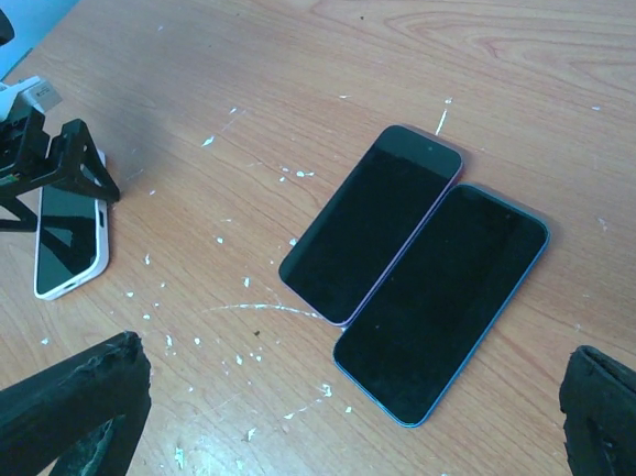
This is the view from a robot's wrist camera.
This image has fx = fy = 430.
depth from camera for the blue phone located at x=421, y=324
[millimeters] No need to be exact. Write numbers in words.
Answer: two hundred sixty millimetres
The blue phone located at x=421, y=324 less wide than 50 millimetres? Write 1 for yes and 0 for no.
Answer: 0
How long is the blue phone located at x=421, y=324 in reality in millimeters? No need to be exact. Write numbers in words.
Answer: one hundred forty-five millimetres
